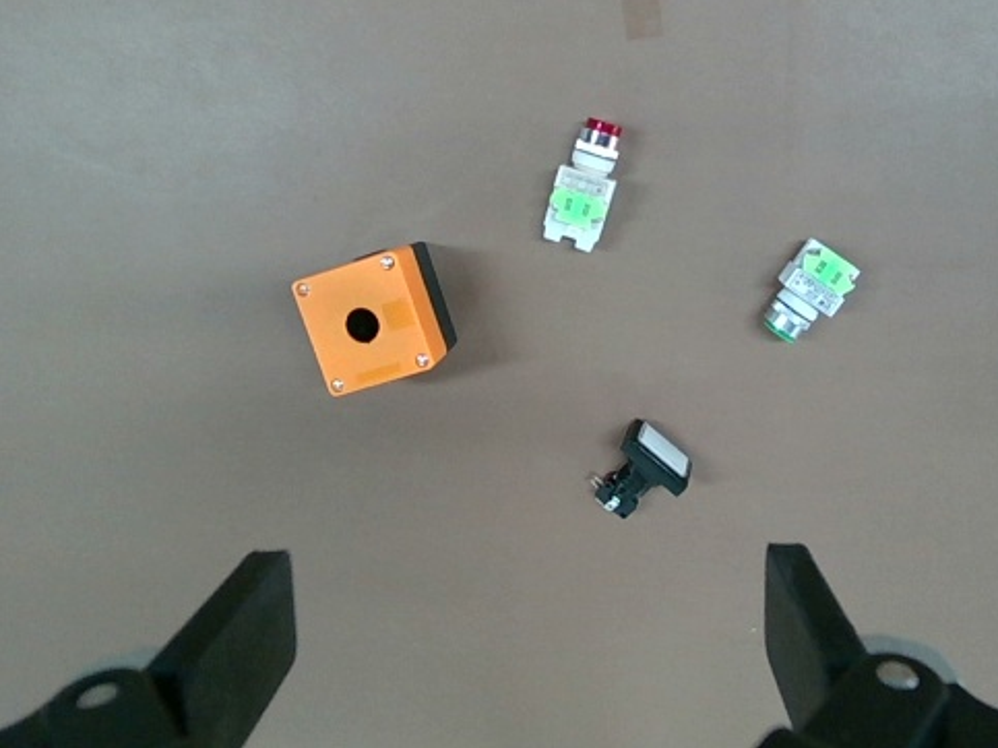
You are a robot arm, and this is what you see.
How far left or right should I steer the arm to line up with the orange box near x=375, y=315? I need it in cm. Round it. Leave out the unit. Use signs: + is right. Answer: -12
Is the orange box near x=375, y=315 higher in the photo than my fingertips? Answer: yes
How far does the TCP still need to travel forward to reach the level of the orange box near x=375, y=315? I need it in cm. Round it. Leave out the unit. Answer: 33
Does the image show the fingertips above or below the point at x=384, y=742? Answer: above
